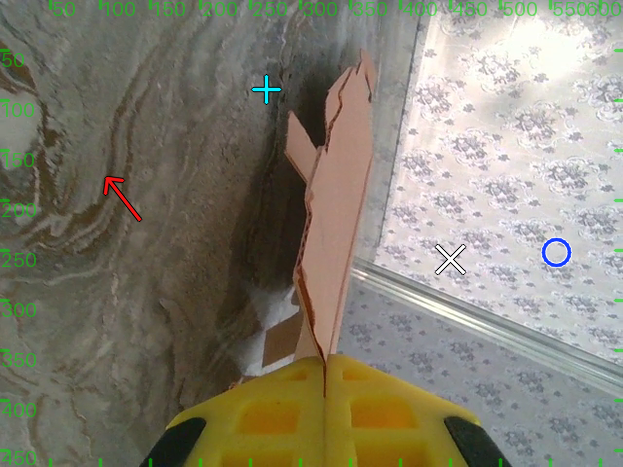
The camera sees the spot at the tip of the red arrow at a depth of 5.4 in.
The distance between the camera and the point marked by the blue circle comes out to 23.3 in.
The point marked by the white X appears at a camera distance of 28.2 in.
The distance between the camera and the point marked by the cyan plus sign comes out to 8.2 in.
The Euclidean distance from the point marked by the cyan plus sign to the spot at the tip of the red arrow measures 4.1 in.
